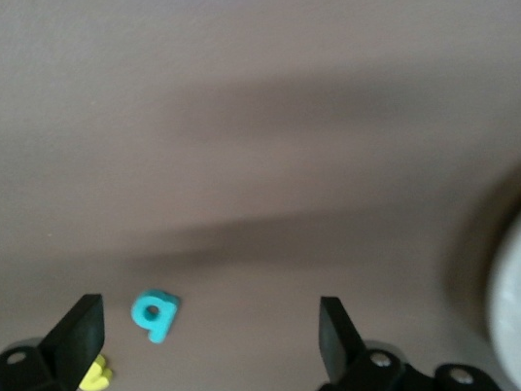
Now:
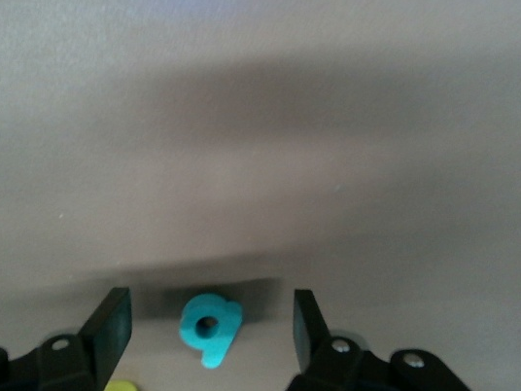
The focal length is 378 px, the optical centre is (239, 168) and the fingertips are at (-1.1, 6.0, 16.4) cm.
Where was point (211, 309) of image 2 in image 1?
[154, 300]
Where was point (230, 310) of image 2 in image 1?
[168, 301]
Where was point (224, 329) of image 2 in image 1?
[164, 314]
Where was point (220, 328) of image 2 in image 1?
[161, 314]
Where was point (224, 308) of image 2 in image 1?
[163, 300]
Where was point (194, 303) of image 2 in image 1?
[144, 295]
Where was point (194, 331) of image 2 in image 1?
[143, 315]
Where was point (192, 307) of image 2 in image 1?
[142, 298]
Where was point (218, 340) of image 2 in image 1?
[160, 323]
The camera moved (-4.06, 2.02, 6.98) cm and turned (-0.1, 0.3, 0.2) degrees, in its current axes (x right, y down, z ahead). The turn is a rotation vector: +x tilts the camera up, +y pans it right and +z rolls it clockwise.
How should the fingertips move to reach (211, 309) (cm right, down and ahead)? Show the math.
Same point in image 1: (154, 300)
Lens distortion: small
With the camera's turn undone = (154, 300) rotated by (0.1, -0.3, -0.2) degrees = (152, 300)
Shift in x = 152 - 211 = -59 px
Pixels from centre = 152 - 239 = -87 px
Depth = (focal length · move right - pixels from centre · move ahead) / shift = (378 · (-4.06) - (-87) · 6.98) / (-59) = (-1534.68 - (-607.26)) / (-59) = -927.42 / (-59) = 15.7 cm
Right of the camera = (x - centre x) · depth / focal length = (211 - 239) · 15.7 / 378 = -1.2 cm
Down from the camera = (y - centre y) · depth / focal length = (309 - 168) · 15.7 / 378 = 5.9 cm
From the fingertips = (right, down, depth) - fingertips = (-1.2, 5.9, 15.7) - (-1.1, 6.0, 16.4) = (-0.1, -0.1, -0.7) cm
Between the fingers? yes
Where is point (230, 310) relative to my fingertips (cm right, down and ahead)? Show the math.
Same point in image 1: (168, 301)
Lens distortion: small
With the camera's turn undone = (168, 301) rotated by (0.1, -0.3, -0.2) degrees = (166, 301)
Shift in x = 166 - 230 = -64 px
Pixels from centre = 166 - 239 = -73 px
Depth = (focal length · move right - pixels from centre · move ahead) / shift = (378 · (-4.06) - (-73) · 6.98) / (-64) = (-1534.68 - (-509.54)) / (-64) = -1025.14 / (-64) = 16.0 cm
Right of the camera = (x - centre x) · depth / focal length = (230 - 239) · 16.0 / 378 = -0.4 cm
Down from the camera = (y - centre y) · depth / focal length = (310 - 168) · 16.0 / 378 = 6.0 cm
From the fingertips = (right, down, depth) - fingertips = (-0.4, 6.0, 16.0) - (-1.1, 6.0, 16.4) = (0.7, 0.0, -0.4) cm
Between the fingers? yes
